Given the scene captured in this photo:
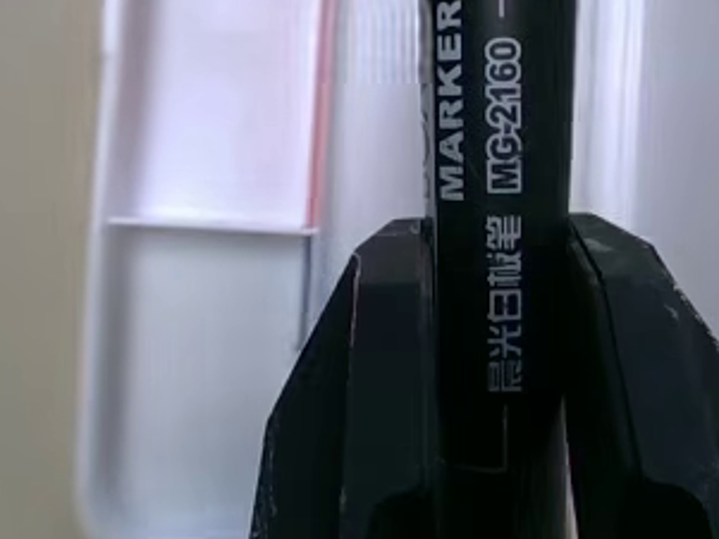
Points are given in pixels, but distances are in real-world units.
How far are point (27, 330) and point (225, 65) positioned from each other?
0.060 m

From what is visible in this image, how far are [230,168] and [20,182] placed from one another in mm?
38

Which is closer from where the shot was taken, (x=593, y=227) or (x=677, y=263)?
(x=593, y=227)

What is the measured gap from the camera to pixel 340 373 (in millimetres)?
97

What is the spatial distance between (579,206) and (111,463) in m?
0.098

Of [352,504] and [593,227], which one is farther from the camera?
[593,227]

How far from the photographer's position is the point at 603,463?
88 millimetres

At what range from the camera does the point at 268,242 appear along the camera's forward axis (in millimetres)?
178

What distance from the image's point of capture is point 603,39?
173 millimetres

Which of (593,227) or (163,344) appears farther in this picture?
(163,344)

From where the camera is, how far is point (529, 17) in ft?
0.340

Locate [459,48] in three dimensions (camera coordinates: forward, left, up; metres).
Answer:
(0.106, -0.011, 0.025)

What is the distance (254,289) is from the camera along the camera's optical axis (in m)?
0.178

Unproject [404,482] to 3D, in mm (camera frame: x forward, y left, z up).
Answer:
(81, -4, -18)

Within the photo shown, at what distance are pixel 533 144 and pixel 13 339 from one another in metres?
0.110

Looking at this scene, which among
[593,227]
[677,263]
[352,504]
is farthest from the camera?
[677,263]

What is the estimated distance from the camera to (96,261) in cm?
17.2

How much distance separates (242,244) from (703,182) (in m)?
0.083

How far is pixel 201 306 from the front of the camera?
0.177m

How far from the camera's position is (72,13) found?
17.3 centimetres

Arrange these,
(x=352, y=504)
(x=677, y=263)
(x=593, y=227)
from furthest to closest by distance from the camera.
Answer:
(x=677, y=263), (x=593, y=227), (x=352, y=504)

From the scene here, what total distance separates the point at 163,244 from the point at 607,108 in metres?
0.086

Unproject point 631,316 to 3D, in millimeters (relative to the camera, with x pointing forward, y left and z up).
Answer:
(95, -28, -5)
